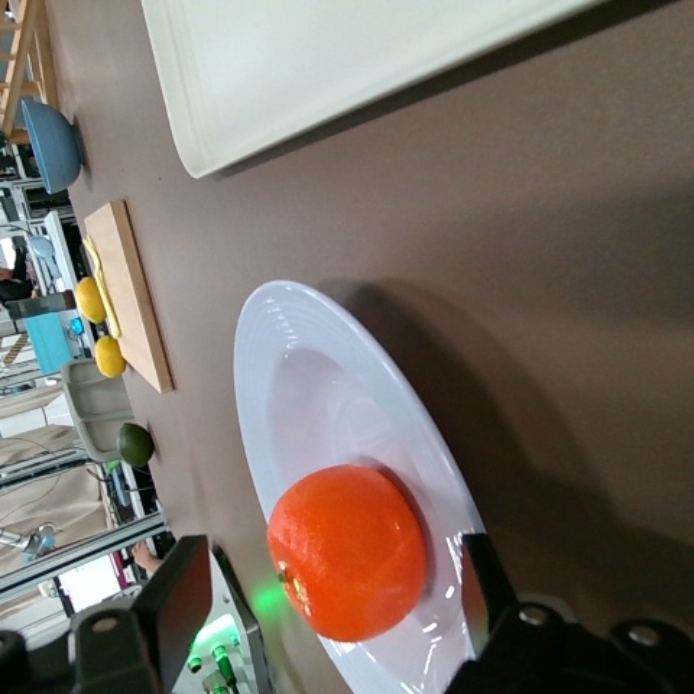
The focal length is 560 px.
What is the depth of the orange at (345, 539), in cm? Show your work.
Real size ≈ 7.1 cm
Edge pixels: (315, 472), (386, 630)
Apparent size = √((386 - 315)² + (630 - 472)²) = 173 px
Distance = focal length · real size / apparent size = 560 · 7.1 / 173 = 23.0 cm
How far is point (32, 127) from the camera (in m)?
0.794
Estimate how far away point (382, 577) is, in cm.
22.1
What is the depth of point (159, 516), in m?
1.384
